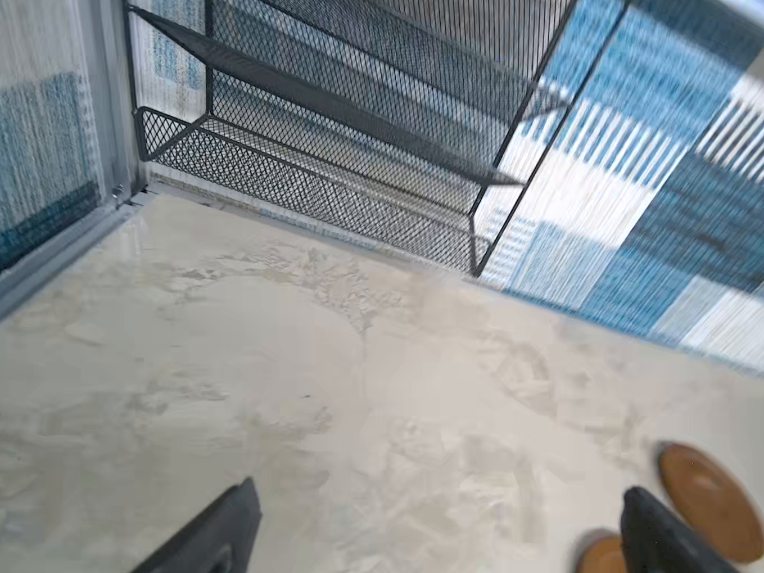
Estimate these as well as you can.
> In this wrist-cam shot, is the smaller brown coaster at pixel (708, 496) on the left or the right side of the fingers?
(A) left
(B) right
B
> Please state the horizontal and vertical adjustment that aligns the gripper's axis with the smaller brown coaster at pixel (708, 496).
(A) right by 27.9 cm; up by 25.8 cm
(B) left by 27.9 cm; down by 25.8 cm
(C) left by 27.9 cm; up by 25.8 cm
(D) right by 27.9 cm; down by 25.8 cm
D
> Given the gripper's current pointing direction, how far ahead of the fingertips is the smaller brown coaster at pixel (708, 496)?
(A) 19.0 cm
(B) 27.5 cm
A
